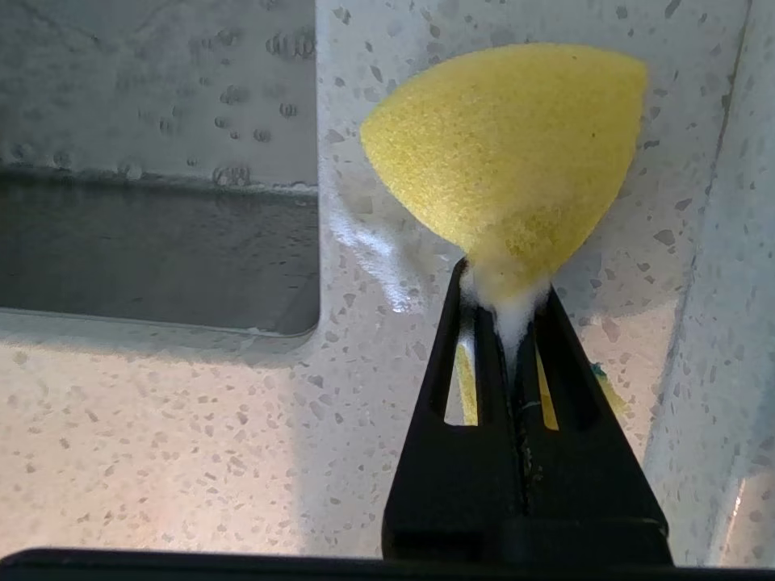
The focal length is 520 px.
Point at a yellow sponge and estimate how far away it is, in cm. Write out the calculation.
Position in the image: (498, 140)
Edge pixels: (425, 224), (620, 54)
Apparent span = √((620 - 425)² + (224 - 54)²) = 259 px
True span ≈ 5.5 cm
Depth = focal length × true span / apparent span = 520 × 5.5 / 259 = 11.0 cm
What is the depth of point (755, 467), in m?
0.110
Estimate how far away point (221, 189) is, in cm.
35.5
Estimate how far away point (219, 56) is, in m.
0.341
